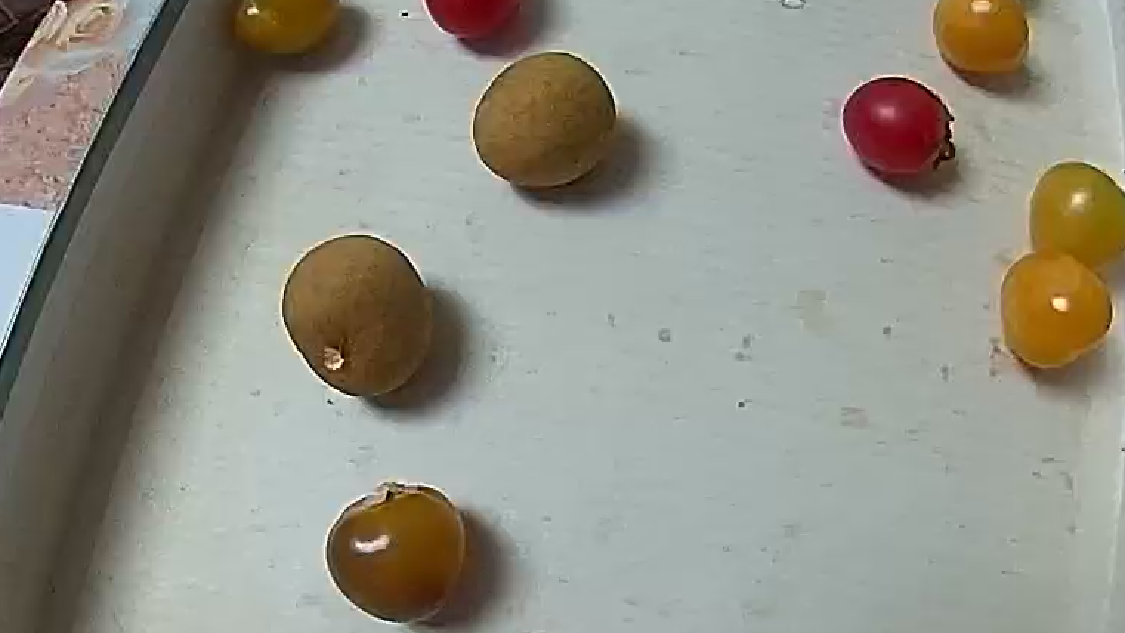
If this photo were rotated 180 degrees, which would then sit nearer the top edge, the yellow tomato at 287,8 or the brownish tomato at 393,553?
the brownish tomato
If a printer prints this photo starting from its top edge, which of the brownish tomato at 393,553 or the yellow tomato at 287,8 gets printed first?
the yellow tomato
